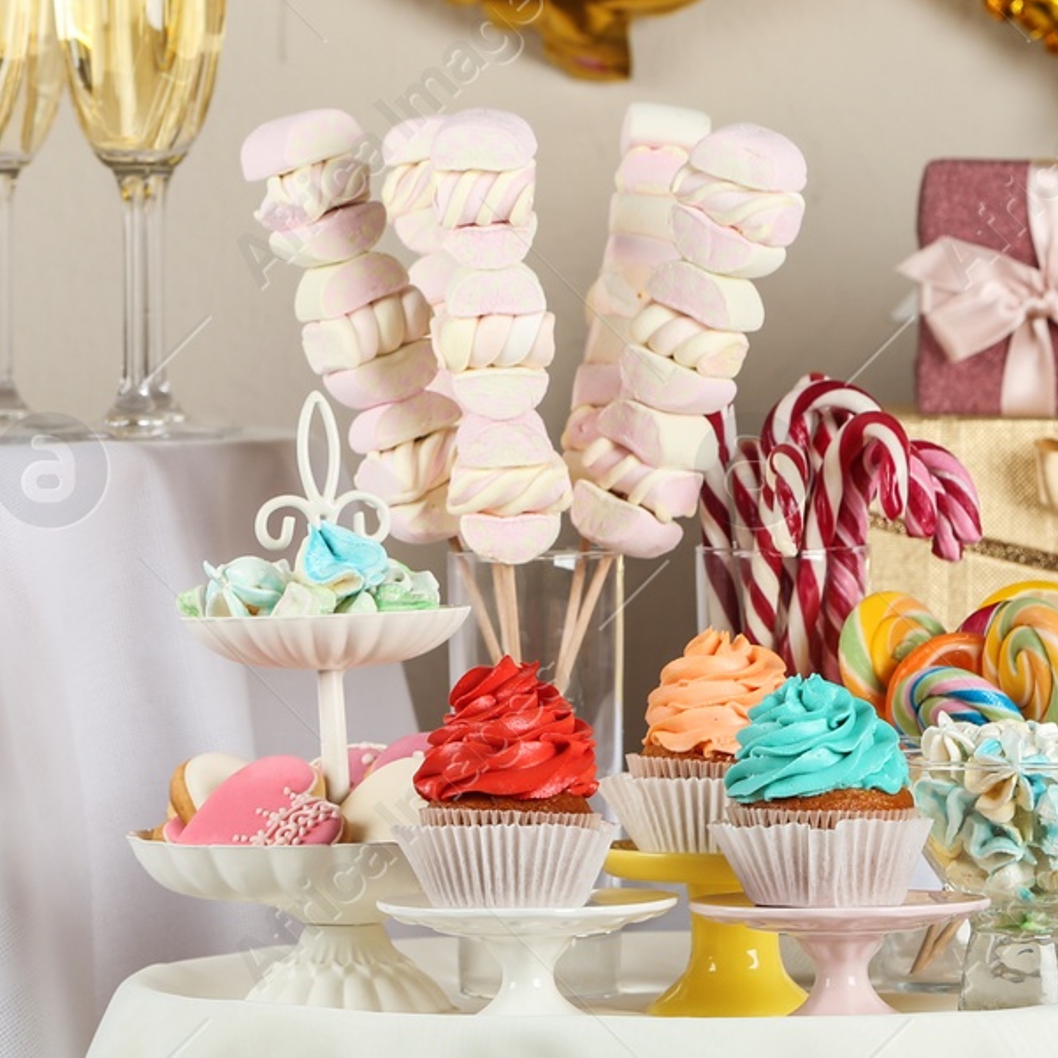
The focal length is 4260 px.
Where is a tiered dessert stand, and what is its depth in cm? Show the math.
Pixel: (317, 869)
Edge pixels: (317, 396), (317, 1002)
Apparent span = 1002 − 396 = 606 px
Physical span ≈ 17.7 cm
Depth = focal length × physical span ÷ apparent span = 4260 × 17.7 ÷ 606 = 124.4 cm
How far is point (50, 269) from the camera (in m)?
1.911
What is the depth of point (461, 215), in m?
1.299
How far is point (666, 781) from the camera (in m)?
1.254
